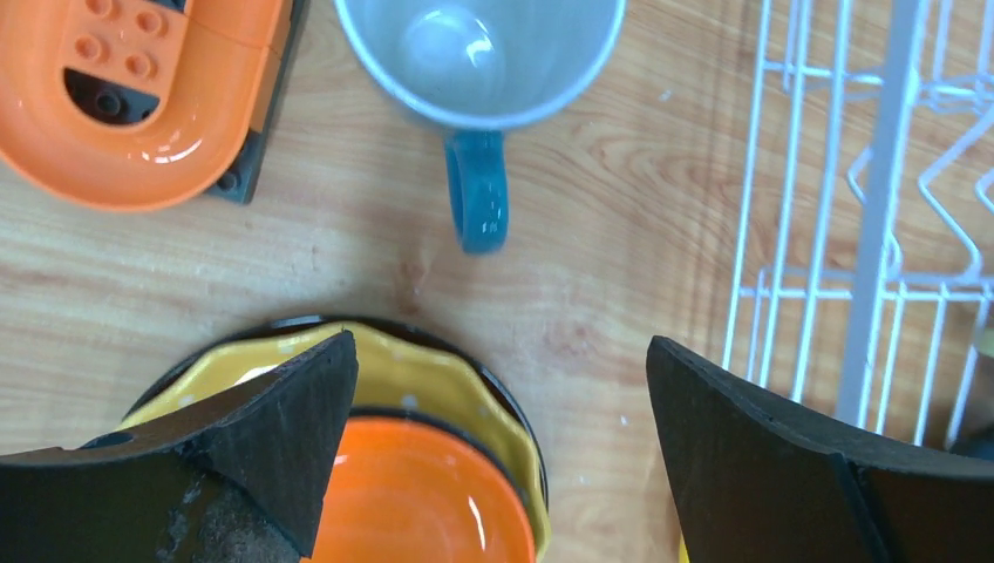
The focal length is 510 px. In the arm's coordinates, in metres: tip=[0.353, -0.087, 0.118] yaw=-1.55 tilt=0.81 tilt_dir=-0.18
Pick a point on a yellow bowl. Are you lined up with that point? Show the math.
Yellow bowl: pixel (415, 378)
Spot straight below the gripper: (459, 300)
Gap right in the image ≈ -0.022 m
Gap up in the image ≈ -0.031 m
Image right, in the arm's axes = (cos(yaw), sin(yaw)) = (cos(-1.55), sin(-1.55)) = (0.021, -1.000)
Image up, in the arm's axes = (-sin(yaw), cos(yaw)) = (1.000, 0.021)
Move = gap right * image right + gap up * image up = -0.022 * (0.021, -1.000) + (-0.031) * (1.000, 0.021) = (-0.031, 0.021) m
Target = tip + move = (0.353, -0.087) + (-0.031, 0.021) = (0.322, -0.066) m
Distance to move = sqrt((-0.031)^2 + 0.021^2) = 0.037 m
Lined up (within 0.02 m)? 0.037 >= 0.02, so no
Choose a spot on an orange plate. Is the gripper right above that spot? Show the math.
Orange plate: pixel (422, 503)
Spot straight below the gripper: (459, 300)
Gap right in the image ≈ -0.020 m
Gap up in the image ≈ -0.084 m
Image right, in the arm's axes = (cos(yaw), sin(yaw)) = (cos(-1.55), sin(-1.55)) = (0.021, -1.000)
Image up, in the arm's axes = (-sin(yaw), cos(yaw)) = (1.000, 0.021)
Move = gap right * image right + gap up * image up = -0.020 * (0.021, -1.000) + (-0.084) * (1.000, 0.021) = (-0.084, 0.018) m
Target = tip + move = (0.353, -0.087) + (-0.084, 0.018) = (0.269, -0.069) m
Distance to move = sqrt((-0.084)^2 + 0.018^2) = 0.086 m
Lined up (within 0.02 m)? 0.086 >= 0.02, so no
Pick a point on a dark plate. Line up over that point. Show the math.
Dark plate: pixel (280, 327)
Spot straight below the gripper: (459, 300)
Gap right in the image ≈ -0.077 m
Gap up in the image ≈ -0.006 m
Image right, in the arm's axes = (cos(yaw), sin(yaw)) = (cos(-1.55), sin(-1.55)) = (0.021, -1.000)
Image up, in the arm's axes = (-sin(yaw), cos(yaw)) = (1.000, 0.021)
Move = gap right * image right + gap up * image up = -0.077 * (0.021, -1.000) + (-0.006) * (1.000, 0.021) = (-0.008, 0.077) m
Target = tip + move = (0.353, -0.087) + (-0.008, 0.077) = (0.345, -0.010) m
Distance to move = sqrt((-0.008)^2 + 0.077^2) = 0.077 m
Lined up before the move (within 0.02 m)? 0.077 >= 0.02, so no
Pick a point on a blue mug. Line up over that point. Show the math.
Blue mug: pixel (484, 63)
Spot straight below the gripper: (459, 300)
Gap right in the image ≈ 0.011 m
Gap up in the image ≈ 0.113 m
Image right, in the arm's axes = (cos(yaw), sin(yaw)) = (cos(-1.55), sin(-1.55)) = (0.021, -1.000)
Image up, in the arm's axes = (-sin(yaw), cos(yaw)) = (1.000, 0.021)
Move = gap right * image right + gap up * image up = 0.011 * (0.021, -1.000) + 0.113 * (1.000, 0.021) = (0.113, -0.009) m
Target = tip + move = (0.353, -0.087) + (0.113, -0.009) = (0.466, -0.096) m
Distance to move = sqrt(0.113^2 + (-0.009)^2) = 0.113 m
Lined up before the move (within 0.02 m)? 0.113 >= 0.02, so no
